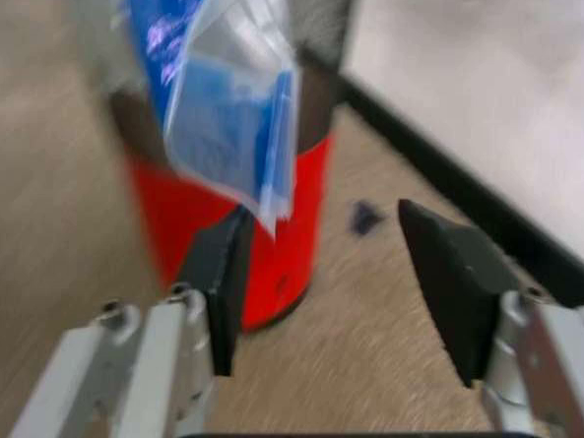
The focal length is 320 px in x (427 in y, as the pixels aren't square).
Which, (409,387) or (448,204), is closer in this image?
(409,387)

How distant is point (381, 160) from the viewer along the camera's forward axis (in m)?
0.527

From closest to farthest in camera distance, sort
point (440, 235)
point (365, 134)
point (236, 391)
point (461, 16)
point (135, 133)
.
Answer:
point (440, 235)
point (135, 133)
point (236, 391)
point (461, 16)
point (365, 134)

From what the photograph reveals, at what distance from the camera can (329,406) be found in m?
0.286

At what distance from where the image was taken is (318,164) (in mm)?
263

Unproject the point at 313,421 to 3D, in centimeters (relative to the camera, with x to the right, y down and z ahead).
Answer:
(1.9, 13.2, 27.6)

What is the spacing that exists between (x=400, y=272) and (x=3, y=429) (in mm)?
396

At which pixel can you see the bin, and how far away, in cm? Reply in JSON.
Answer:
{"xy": [179, 219], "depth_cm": 24.1}

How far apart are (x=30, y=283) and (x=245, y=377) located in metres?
0.252

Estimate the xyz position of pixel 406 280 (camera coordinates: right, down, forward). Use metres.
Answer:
(0.137, 0.055, 0.379)

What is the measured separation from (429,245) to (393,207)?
367mm

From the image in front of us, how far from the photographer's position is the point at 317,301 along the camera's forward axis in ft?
1.160

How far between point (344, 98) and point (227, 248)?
1.853 feet

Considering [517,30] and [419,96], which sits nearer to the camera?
[517,30]

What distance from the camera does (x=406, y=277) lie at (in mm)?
382

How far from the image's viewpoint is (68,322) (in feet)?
1.047

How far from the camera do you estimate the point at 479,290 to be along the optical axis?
0.082 m

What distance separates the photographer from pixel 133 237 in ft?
1.293
